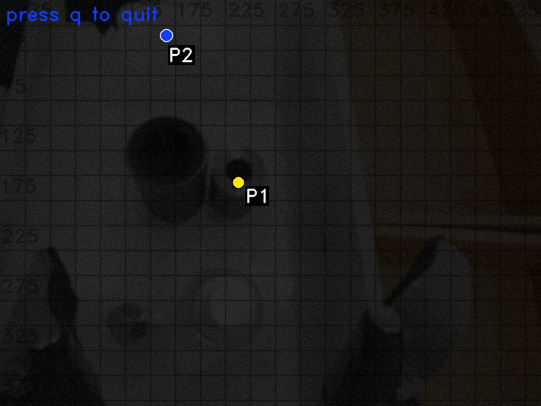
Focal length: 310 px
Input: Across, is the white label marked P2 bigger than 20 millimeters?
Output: Yes
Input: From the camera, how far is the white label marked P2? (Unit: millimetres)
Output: Around 223 millimeters
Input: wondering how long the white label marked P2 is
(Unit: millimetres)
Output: Around 71 millimeters
